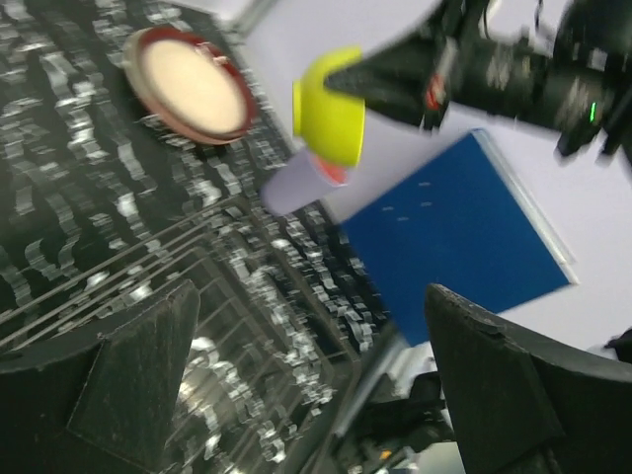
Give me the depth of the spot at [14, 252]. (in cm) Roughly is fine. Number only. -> 35
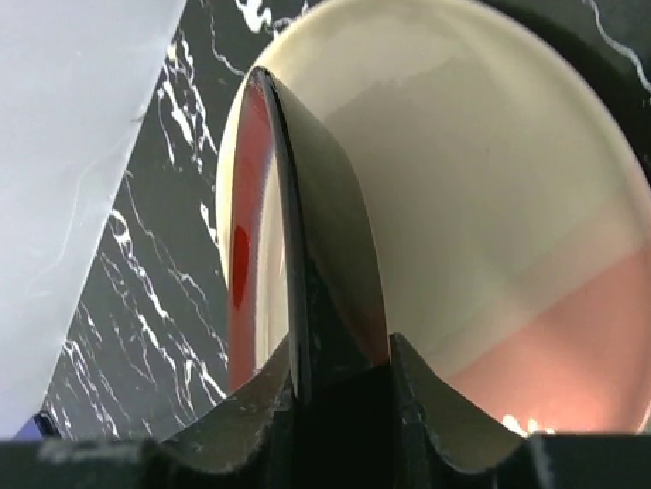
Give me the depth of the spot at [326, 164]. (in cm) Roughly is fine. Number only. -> 13
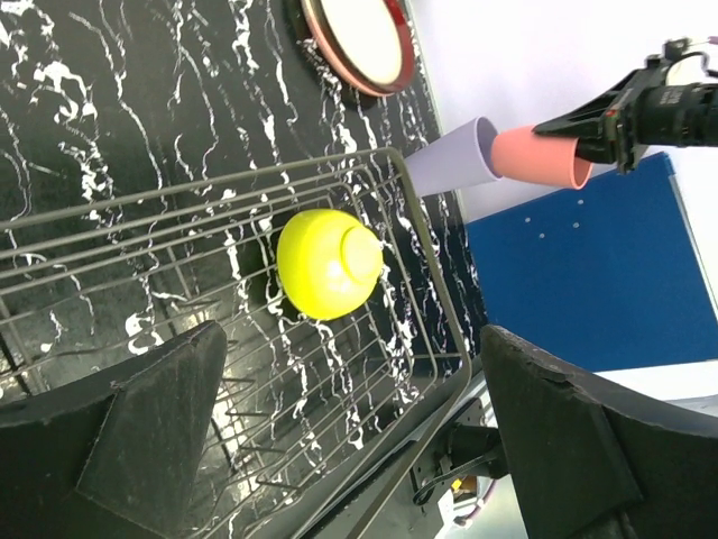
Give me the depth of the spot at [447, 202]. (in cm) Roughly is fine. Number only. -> 72
